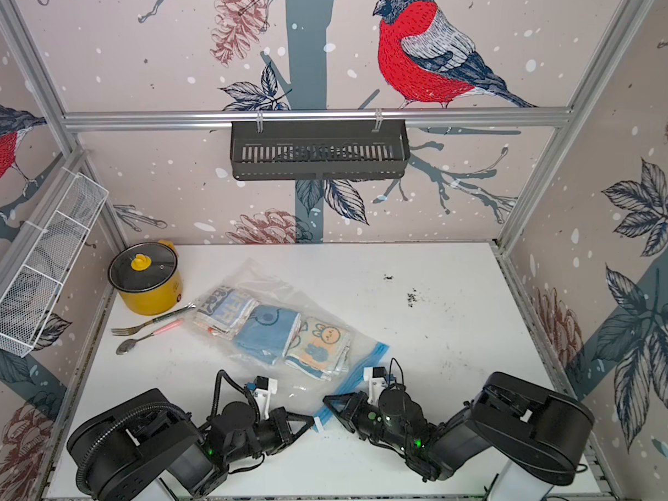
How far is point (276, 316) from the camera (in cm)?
101.9
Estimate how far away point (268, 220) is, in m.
1.216
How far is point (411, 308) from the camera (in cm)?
108.3
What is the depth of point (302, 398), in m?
0.878
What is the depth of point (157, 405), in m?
0.521
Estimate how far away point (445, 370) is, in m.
0.967
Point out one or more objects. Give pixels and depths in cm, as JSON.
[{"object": "green handled fork", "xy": [116, 330], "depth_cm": 103.4}, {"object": "glass lid yellow knob", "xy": [135, 267], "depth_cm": 100.4}, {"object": "yellow electric pot", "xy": [146, 275], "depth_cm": 109.0}, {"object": "pink handled spoon", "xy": [126, 346], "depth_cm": 101.4}, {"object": "black hanging wire basket", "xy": [262, 150], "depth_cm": 95.0}]
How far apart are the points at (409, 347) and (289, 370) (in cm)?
30.8
